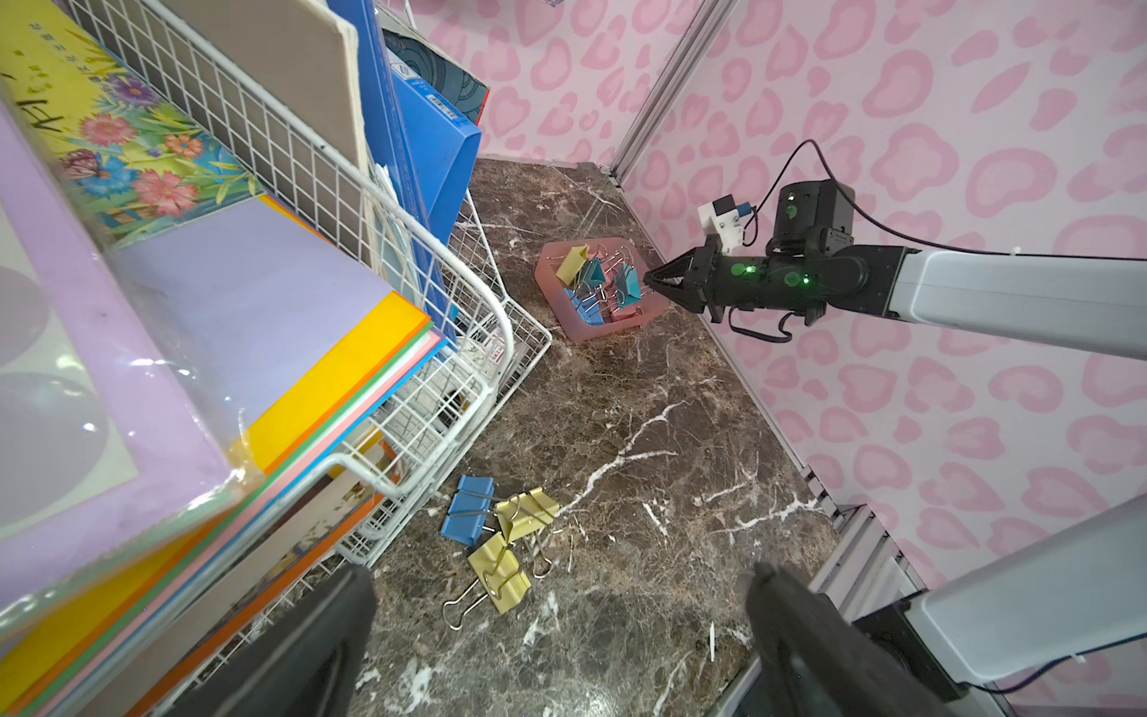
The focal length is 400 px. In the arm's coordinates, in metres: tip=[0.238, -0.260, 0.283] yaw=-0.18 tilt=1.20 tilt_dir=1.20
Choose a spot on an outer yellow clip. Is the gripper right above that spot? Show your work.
Outer yellow clip: pixel (499, 570)
Going straight down, the gripper lands at: (395, 665)
Error right in the image ≈ 0.063 m
Error up in the image ≈ 0.059 m
Image right, in the arm's axes = (cos(yaw), sin(yaw)) = (cos(-0.18), sin(-0.18)) = (0.984, -0.179)
Image up, in the arm's axes = (-sin(yaw), cos(yaw)) = (0.179, 0.984)
Move = error right · image right + error up · image up = 0.063 · (0.984, -0.179) + 0.059 · (0.179, 0.984) = (0.073, 0.047) m
Target = tip + move = (0.238, -0.260) + (0.073, 0.047) = (0.311, -0.213) m
Distance to move = √(0.073² + 0.047²) = 0.087 m
Lined up (within 0.02 m)? 0.087 ≥ 0.02, so no
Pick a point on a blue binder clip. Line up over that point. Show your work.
Blue binder clip: pixel (469, 508)
Going straight down, the gripper lands at: (395, 665)
Error right in the image ≈ 0.033 m
Error up in the image ≈ 0.103 m
Image right, in the arm's axes = (cos(yaw), sin(yaw)) = (cos(-0.18), sin(-0.18)) = (0.984, -0.179)
Image up, in the arm's axes = (-sin(yaw), cos(yaw)) = (0.179, 0.984)
Move = error right · image right + error up · image up = 0.033 · (0.984, -0.179) + 0.103 · (0.179, 0.984) = (0.051, 0.095) m
Target = tip + move = (0.238, -0.260) + (0.051, 0.095) = (0.289, -0.165) m
Distance to move = √(0.051² + 0.095²) = 0.108 m
Lined up before moving (within 0.02 m)? 0.108 ≥ 0.02, so no
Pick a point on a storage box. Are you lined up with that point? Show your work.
Storage box: pixel (577, 328)
Going straight down, the gripper lands at: (395, 665)
Error right in the image ≈ 0.139 m
Error up in the image ≈ 0.329 m
Image right, in the arm's axes = (cos(yaw), sin(yaw)) = (cos(-0.18), sin(-0.18)) = (0.984, -0.179)
Image up, in the arm's axes = (-sin(yaw), cos(yaw)) = (0.179, 0.984)
Move = error right · image right + error up · image up = 0.139 · (0.984, -0.179) + 0.329 · (0.179, 0.984) = (0.196, 0.299) m
Target = tip + move = (0.238, -0.260) + (0.196, 0.299) = (0.434, 0.039) m
Distance to move = √(0.196² + 0.299²) = 0.358 m
Lined up (within 0.02 m)? 0.358 ≥ 0.02, so no
